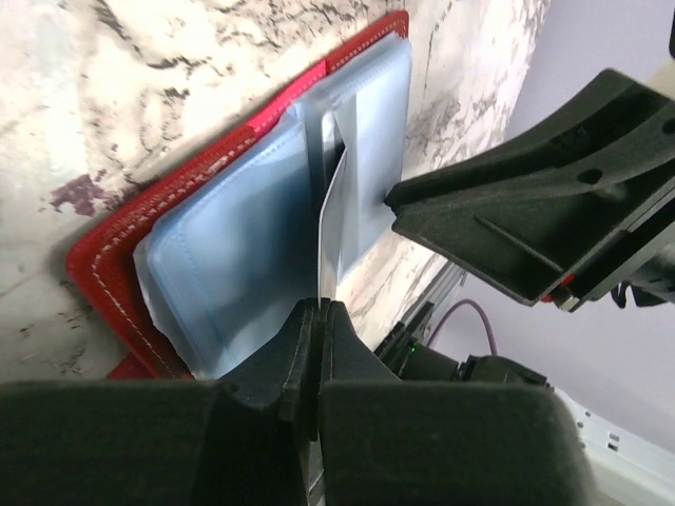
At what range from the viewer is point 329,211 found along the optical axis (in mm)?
154

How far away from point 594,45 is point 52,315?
2.061 ft

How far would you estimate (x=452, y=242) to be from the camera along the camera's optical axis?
0.620 feet

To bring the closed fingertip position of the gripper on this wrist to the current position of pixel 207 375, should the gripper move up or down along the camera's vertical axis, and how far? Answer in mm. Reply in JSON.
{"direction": "down", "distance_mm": 18}

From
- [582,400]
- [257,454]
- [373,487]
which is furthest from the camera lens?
[582,400]

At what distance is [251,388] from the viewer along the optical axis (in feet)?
0.239

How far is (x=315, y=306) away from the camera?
0.450ft

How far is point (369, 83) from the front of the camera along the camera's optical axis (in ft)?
0.481

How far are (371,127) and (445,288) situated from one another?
1.576 ft

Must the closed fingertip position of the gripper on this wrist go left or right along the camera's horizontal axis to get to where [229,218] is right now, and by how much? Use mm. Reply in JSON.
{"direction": "left", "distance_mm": 24}

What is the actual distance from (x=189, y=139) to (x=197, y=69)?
17 mm

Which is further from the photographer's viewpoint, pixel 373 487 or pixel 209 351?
pixel 209 351

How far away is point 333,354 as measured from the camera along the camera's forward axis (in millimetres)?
93

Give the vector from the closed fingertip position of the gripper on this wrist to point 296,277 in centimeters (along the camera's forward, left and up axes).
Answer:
(0.9, 1.0, 1.1)

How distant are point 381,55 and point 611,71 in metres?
0.118

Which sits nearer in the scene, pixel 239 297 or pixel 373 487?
pixel 373 487

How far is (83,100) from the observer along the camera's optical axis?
7.8 centimetres

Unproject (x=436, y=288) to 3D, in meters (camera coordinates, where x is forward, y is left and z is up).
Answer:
(0.559, -0.128, -0.041)

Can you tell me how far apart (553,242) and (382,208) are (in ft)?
0.266

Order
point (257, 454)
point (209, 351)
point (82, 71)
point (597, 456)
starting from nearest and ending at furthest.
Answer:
1. point (257, 454)
2. point (82, 71)
3. point (209, 351)
4. point (597, 456)

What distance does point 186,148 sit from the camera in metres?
0.104

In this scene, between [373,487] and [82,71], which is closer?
[373,487]

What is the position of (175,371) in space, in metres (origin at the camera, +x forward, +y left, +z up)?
(0.123, 0.050, -0.034)

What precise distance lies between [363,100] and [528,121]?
0.514 m

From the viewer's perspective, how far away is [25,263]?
0.263 feet

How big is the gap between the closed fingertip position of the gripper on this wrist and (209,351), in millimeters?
42

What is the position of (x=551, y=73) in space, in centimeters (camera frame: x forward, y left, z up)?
(54.1, -27.7, 24.4)
